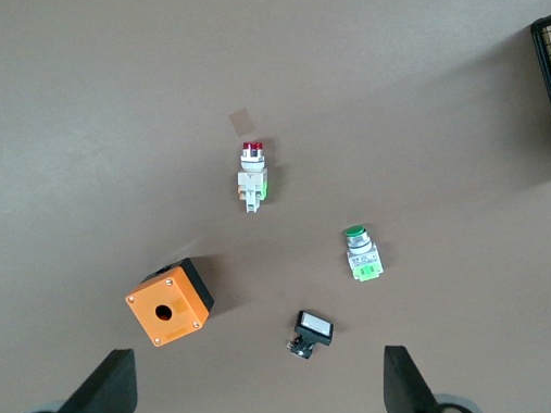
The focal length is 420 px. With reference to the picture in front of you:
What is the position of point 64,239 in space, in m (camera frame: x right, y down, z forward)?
(-0.289, 0.046, 0.586)

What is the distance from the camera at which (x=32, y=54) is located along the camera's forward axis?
0.52 metres

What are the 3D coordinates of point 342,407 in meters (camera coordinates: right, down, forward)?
(0.098, 0.291, 0.610)

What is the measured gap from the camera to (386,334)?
570 millimetres

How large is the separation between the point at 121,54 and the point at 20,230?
285 mm

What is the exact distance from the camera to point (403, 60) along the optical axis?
0.47 m

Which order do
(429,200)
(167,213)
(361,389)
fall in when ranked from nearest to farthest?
(429,200) < (167,213) < (361,389)

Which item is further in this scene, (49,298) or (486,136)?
(49,298)

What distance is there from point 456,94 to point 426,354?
0.35 meters

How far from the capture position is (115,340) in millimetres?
622

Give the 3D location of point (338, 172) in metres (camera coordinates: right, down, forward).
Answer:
(0.078, -0.042, 0.518)

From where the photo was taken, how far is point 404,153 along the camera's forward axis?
19.77 inches

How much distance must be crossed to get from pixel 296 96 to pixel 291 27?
7.7 cm

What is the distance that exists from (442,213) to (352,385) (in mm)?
276

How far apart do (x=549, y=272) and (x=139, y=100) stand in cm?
55.8

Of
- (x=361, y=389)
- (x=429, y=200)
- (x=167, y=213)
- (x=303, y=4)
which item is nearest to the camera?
(x=303, y=4)

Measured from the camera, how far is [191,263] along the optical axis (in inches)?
22.55

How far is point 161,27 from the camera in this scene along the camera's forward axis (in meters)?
0.49

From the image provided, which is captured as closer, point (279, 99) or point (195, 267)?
point (279, 99)

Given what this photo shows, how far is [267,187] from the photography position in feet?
1.75

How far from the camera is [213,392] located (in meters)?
0.63

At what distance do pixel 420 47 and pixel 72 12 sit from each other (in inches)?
16.19

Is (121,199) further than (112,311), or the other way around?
(112,311)
